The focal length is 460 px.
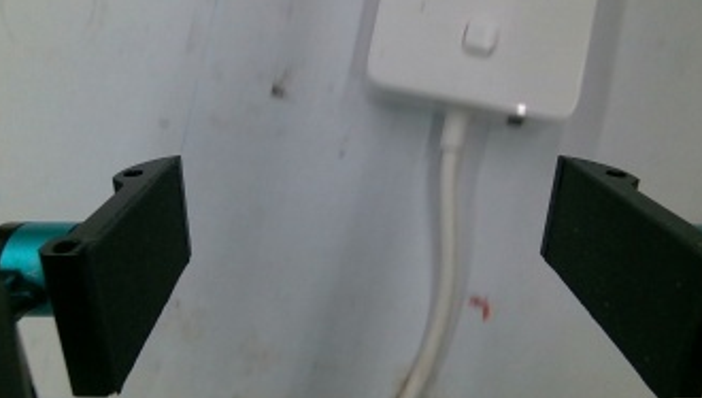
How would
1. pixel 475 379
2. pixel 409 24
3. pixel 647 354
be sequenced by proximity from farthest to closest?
pixel 475 379, pixel 409 24, pixel 647 354

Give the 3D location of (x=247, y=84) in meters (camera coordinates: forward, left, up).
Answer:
(0.217, 0.050, 0.055)

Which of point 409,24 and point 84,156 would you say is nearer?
point 409,24

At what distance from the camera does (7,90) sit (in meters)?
0.219

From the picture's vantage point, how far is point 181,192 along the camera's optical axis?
10.8 centimetres

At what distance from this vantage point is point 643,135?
21.4 centimetres

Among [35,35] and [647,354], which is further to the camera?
[35,35]

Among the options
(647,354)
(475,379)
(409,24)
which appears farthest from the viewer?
(475,379)

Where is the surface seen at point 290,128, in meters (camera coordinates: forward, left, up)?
(0.216, 0.029, 0.033)

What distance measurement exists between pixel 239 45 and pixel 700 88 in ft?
0.701

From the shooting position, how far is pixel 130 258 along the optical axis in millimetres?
79

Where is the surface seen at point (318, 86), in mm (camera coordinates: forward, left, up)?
(217, 16, 54)

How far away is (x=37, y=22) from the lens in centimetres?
22.0

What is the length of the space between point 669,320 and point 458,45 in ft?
0.454

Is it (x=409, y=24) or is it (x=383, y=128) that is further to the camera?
(x=383, y=128)

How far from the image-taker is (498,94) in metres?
0.186

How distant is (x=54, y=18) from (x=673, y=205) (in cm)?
30.9

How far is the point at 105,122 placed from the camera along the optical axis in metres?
0.217

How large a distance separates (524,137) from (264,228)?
12.7 cm

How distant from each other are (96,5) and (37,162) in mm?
85

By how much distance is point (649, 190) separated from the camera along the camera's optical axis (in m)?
0.213

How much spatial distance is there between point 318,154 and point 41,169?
0.137 m

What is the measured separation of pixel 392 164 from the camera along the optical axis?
215 mm
